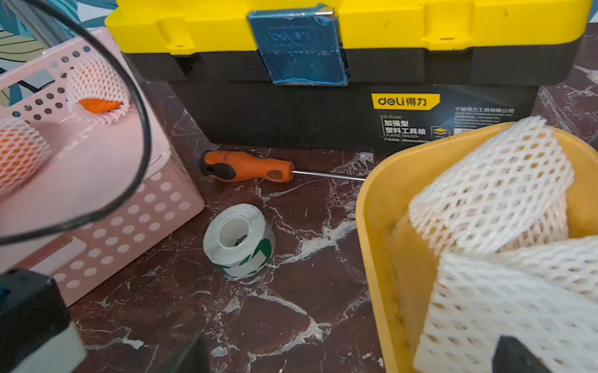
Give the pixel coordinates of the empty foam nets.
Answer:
[527,308]

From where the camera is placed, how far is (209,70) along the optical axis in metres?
0.293

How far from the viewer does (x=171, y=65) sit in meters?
0.304

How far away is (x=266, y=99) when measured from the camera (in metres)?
0.316

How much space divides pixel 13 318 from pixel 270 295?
6.24 inches

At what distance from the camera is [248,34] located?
0.248m

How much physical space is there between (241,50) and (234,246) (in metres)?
0.145

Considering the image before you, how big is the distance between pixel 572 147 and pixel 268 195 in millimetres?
259

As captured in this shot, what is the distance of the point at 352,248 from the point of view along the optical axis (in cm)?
28.7

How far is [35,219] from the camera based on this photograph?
16.87 inches

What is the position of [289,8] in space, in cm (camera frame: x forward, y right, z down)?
(22.9, -0.5, -11.4)

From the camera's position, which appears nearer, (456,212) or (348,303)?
(456,212)

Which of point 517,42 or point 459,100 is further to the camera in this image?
point 459,100

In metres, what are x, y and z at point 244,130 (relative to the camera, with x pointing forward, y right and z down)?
(0.366, -0.054, -0.056)

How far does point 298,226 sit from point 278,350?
0.096 meters

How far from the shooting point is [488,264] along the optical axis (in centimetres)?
16.6

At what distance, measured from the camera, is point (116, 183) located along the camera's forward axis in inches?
16.75

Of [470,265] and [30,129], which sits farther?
[30,129]
